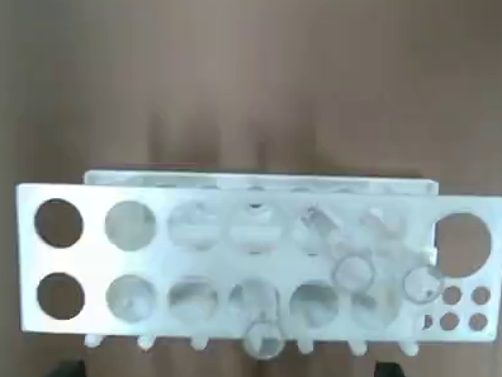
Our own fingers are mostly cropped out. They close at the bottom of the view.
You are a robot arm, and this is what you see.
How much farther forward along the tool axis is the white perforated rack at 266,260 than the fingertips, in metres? 0.071 metres.
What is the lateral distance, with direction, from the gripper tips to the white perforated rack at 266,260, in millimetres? Right: 10 millimetres.
